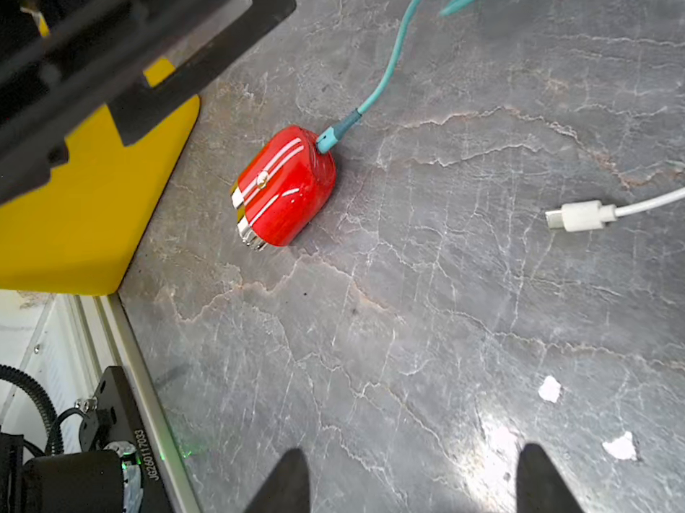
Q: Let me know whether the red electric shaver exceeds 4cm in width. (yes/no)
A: Yes.
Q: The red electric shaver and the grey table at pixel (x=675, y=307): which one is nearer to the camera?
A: The grey table.
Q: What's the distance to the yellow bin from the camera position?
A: 40.2cm.
